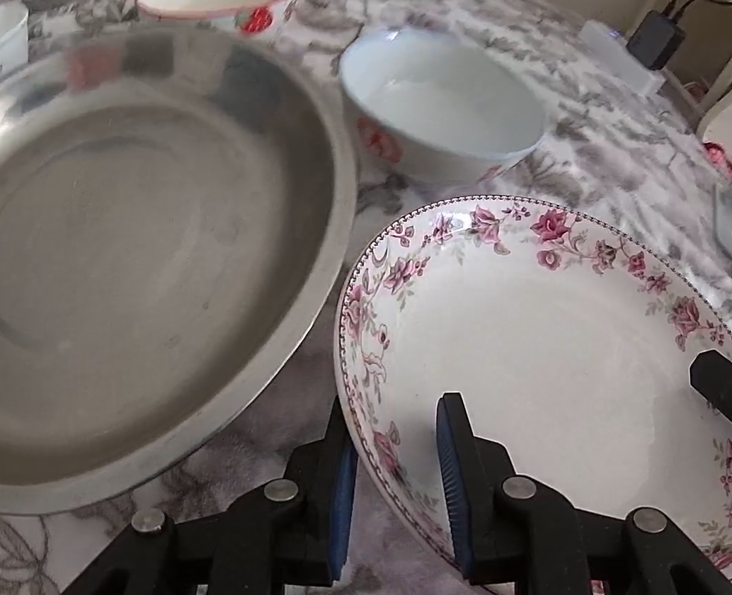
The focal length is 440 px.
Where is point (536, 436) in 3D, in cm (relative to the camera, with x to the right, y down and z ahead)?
(6.1, 5.0, 14.1)

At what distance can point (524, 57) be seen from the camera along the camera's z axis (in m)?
0.35

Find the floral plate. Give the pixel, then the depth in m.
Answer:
[551,362], 0.162 m

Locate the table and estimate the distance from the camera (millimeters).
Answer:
(608,149), 298 millimeters

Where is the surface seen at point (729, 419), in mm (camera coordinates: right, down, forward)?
(143, 49, 122)

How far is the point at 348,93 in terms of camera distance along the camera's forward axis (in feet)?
0.61

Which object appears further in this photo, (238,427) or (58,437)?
(238,427)

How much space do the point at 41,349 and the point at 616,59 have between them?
573 millimetres

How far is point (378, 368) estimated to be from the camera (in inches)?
5.38

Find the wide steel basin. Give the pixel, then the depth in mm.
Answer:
(112, 263), 155 mm

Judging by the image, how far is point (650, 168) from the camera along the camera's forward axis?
1.002ft

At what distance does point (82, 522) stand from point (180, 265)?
112mm

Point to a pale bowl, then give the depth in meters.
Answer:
[445, 100], 0.244 meters

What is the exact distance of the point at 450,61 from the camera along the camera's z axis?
0.785 feet

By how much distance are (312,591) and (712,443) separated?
173 mm

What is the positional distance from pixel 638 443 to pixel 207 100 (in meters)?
0.26

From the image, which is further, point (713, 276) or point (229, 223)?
point (713, 276)

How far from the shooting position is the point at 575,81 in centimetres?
35.1

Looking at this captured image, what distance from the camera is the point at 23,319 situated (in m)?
0.14

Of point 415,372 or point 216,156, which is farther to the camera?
point 216,156

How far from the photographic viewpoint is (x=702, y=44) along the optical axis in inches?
20.00
